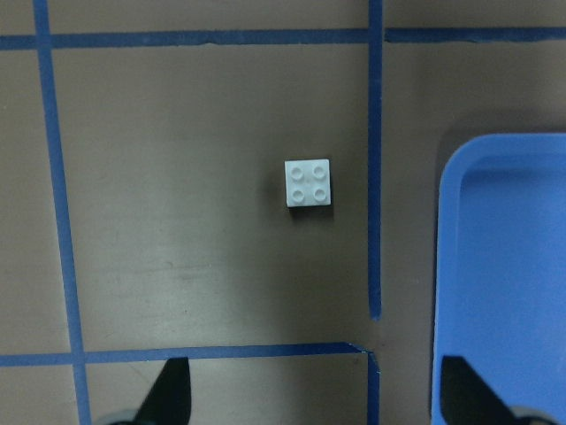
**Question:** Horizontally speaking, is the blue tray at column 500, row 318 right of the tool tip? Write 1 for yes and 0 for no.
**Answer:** 1

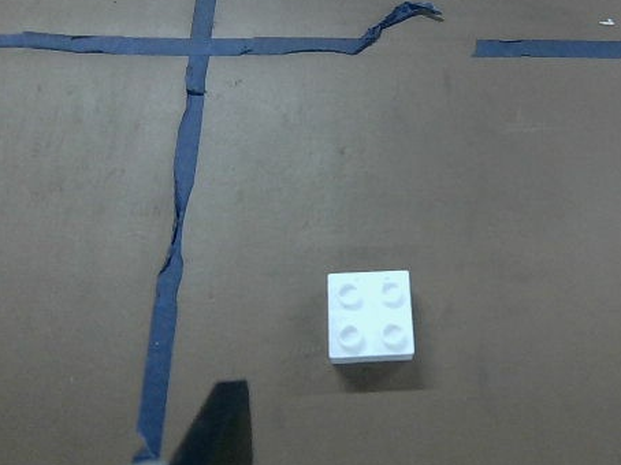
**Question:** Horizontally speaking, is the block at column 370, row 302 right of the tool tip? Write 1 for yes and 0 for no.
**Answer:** 0

